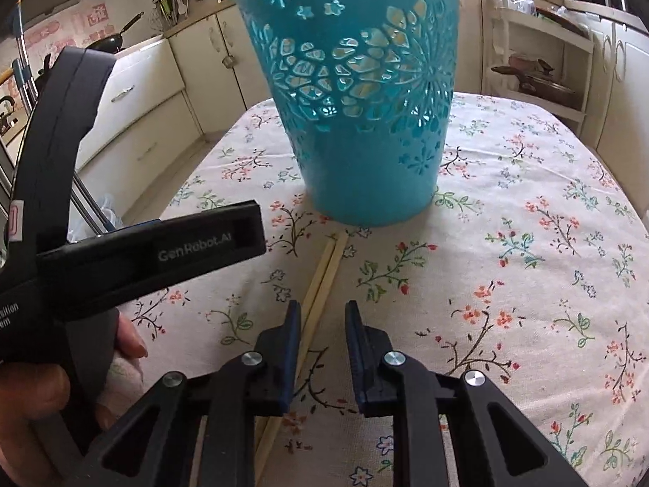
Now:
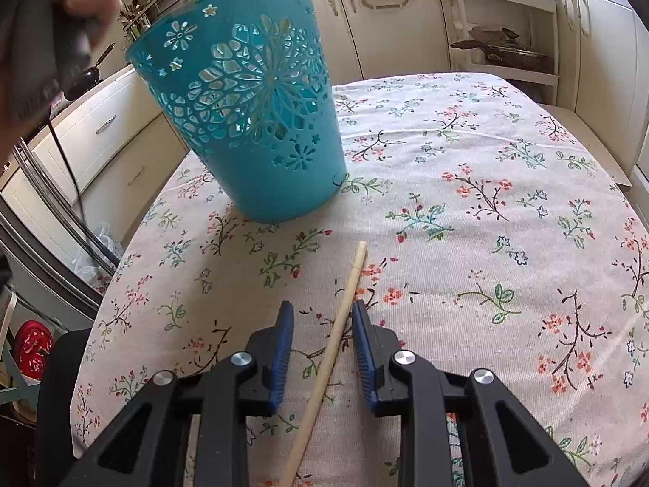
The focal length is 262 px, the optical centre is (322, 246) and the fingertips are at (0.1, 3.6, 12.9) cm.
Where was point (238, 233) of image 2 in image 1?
[317, 231]
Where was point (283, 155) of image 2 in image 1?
[409, 155]
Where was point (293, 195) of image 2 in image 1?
[396, 200]
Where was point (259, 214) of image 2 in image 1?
[345, 213]
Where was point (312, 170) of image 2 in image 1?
[423, 177]
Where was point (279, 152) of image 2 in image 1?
[407, 151]
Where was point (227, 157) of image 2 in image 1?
[342, 141]
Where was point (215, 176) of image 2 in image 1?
[302, 161]
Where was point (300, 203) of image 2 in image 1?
[398, 210]
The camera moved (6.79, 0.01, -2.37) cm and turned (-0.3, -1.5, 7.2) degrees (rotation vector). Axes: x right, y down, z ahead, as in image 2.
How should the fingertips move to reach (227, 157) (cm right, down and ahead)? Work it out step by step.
Match in image 1: (342, 141)
Lens distortion: too large to triangulate
Estimated depth ≈ 14.7 cm
Right of the camera ≈ -5.9 cm
Down from the camera ≈ -5.4 cm
Offset = (right, down, depth) - fingertips = (-5.9, -5.4, 14.7) - (0.1, 3.6, 12.9) = (-6.0, -9.0, 1.8) cm
Would the fingertips close on that exact spot? no
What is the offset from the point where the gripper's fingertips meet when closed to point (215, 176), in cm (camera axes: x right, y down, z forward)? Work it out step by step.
Match in image 1: (302, 161)
Lens distortion: too large to triangulate
Estimated depth ≈ 17.3 cm
Right of the camera ≈ -7.7 cm
Down from the camera ≈ -5.0 cm
Offset = (right, down, depth) - fingertips = (-7.7, -5.0, 17.3) - (0.1, 3.6, 12.9) = (-7.8, -8.6, 4.4) cm
Would the fingertips close on that exact spot? no
